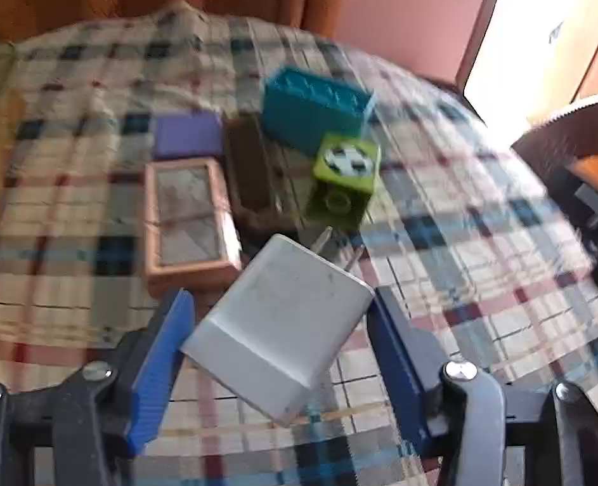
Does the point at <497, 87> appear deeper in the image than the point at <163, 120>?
yes
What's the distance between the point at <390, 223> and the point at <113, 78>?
0.24 metres
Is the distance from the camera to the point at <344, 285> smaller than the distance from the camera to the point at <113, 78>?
yes
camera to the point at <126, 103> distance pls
0.25 metres
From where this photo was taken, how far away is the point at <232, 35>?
0.32 metres
